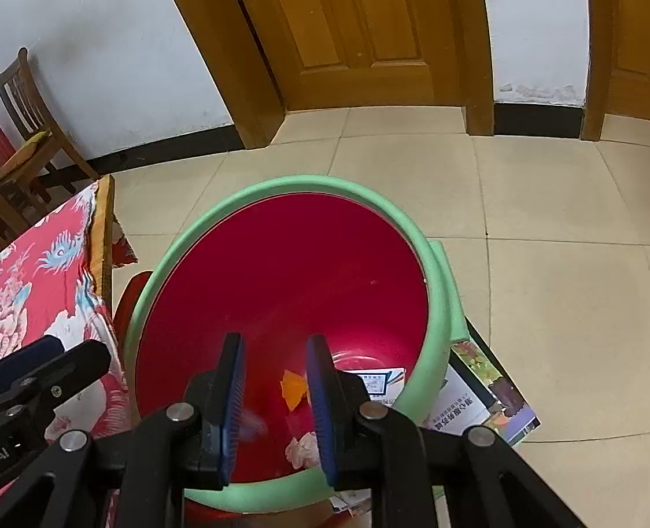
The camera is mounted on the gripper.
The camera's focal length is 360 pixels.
camera distance pixel (499, 298) minus pixel (357, 277):
40.6 cm
farther of pixel (519, 409) and pixel (275, 174):
pixel (275, 174)
depth of pixel (231, 179):
131.0 cm
far object pixel (53, 25) vs pixel (333, 401):
pixel (53, 25)
pixel (519, 409)–pixel (499, 298) distance:
44.2 cm
pixel (275, 174) / pixel (53, 25) distance:
127.8 cm
